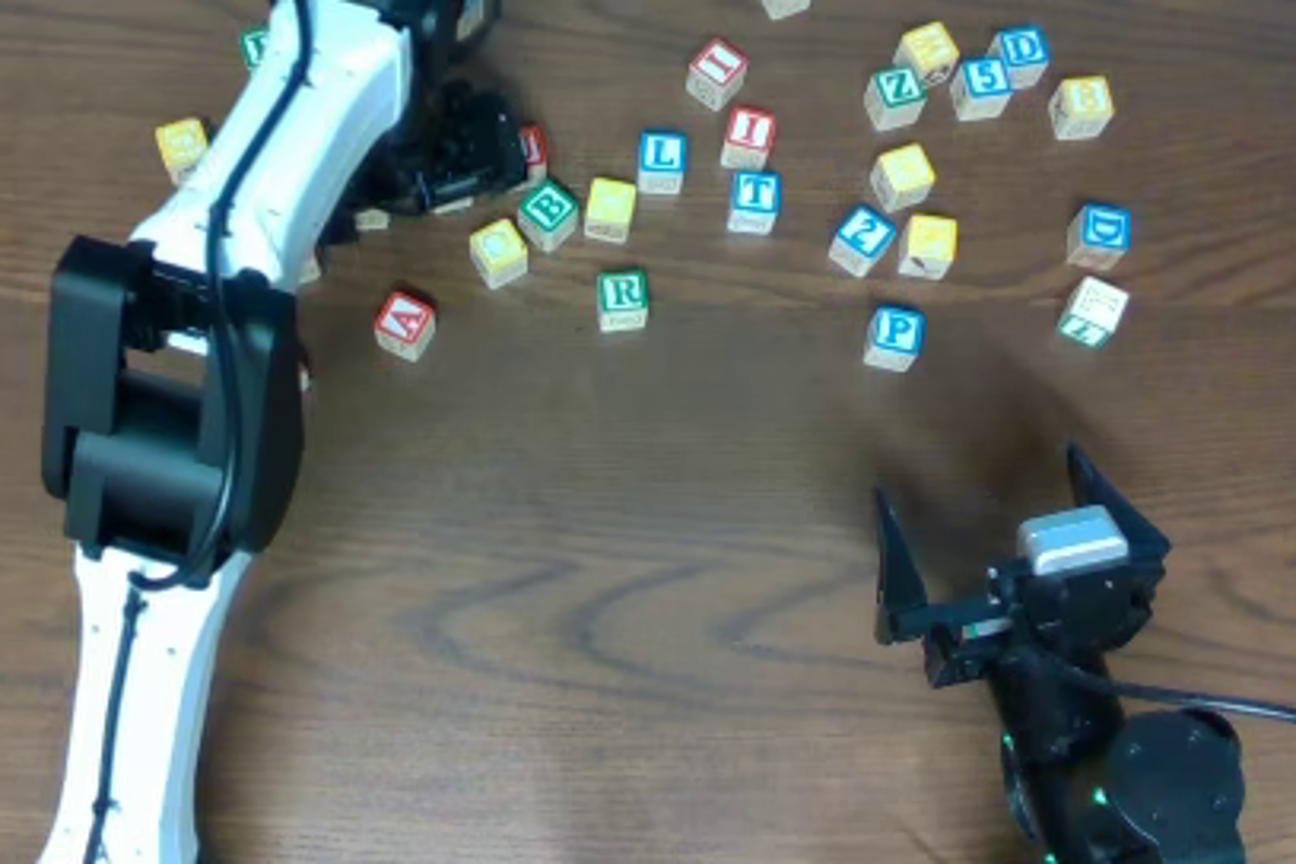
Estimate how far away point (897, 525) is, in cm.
74.3
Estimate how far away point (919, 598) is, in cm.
70.8
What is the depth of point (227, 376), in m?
0.55
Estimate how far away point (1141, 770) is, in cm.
60.0
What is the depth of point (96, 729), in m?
0.63
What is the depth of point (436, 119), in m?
0.81
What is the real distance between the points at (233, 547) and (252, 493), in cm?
2.7
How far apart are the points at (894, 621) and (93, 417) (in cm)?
38.9
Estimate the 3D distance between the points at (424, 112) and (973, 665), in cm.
40.4
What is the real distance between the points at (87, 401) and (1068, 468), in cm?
49.8
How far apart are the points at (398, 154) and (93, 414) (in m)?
0.29
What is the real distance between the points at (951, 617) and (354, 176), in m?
0.42
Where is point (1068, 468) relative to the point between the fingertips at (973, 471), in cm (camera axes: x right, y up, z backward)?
4.9, 0.2, 0.5
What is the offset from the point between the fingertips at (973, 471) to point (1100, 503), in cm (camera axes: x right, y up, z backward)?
5.3, -1.4, 3.6
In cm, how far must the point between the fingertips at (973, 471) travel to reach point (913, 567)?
7.7
